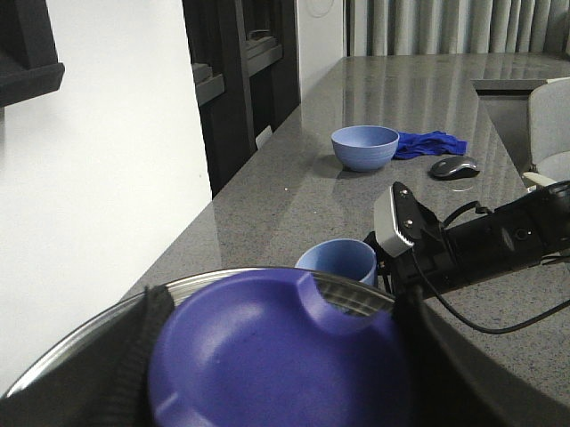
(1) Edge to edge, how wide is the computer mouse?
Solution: 4.8cm.
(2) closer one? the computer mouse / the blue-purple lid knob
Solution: The blue-purple lid knob.
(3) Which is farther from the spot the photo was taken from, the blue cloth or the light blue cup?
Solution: The blue cloth.
